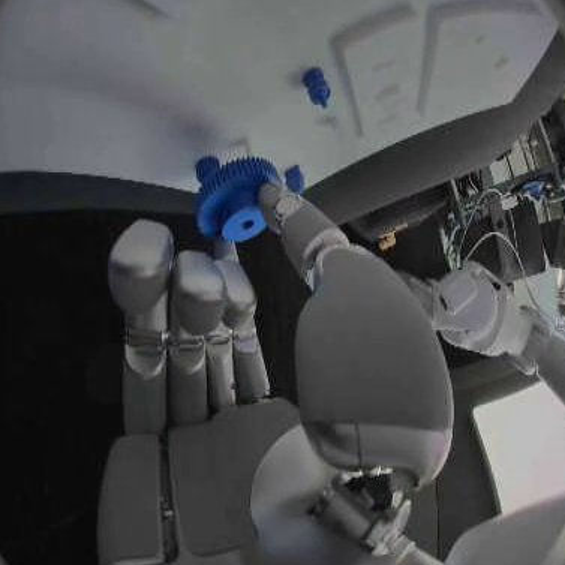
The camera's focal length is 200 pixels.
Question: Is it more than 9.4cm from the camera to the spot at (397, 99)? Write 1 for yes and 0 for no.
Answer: 1

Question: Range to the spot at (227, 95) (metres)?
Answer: Roughly 0.100m from the viewpoint.

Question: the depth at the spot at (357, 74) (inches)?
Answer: That's 3.9in.

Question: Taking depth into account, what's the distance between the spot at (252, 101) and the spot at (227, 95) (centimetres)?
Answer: Approximately 1.8cm.

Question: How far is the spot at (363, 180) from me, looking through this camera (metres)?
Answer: Roughly 0.327m from the viewpoint.

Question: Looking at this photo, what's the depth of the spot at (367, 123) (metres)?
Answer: The spot at (367, 123) sits about 0.155m away.

